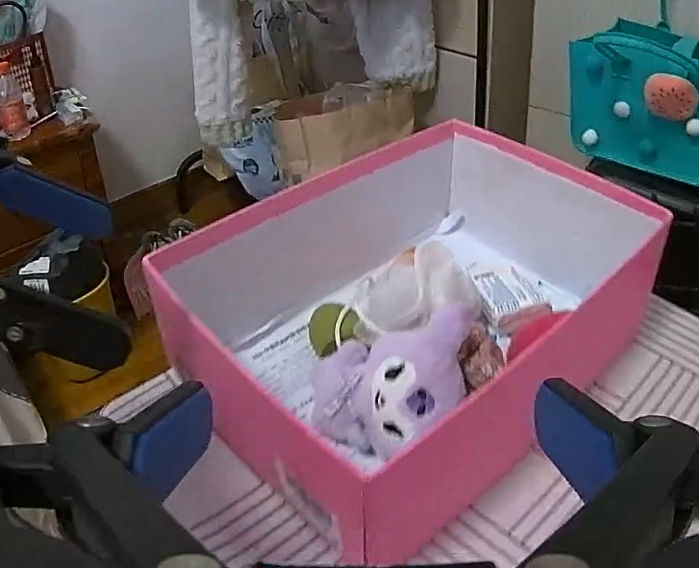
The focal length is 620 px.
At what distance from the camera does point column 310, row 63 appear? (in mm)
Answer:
About 1729 millimetres
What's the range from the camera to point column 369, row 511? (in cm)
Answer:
About 25.8 centimetres
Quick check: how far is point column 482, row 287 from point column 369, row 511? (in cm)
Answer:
About 23.4 centimetres
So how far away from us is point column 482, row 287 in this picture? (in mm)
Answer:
About 452 millimetres
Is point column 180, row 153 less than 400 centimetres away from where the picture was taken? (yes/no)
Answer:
Yes
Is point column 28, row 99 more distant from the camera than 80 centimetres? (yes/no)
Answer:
Yes
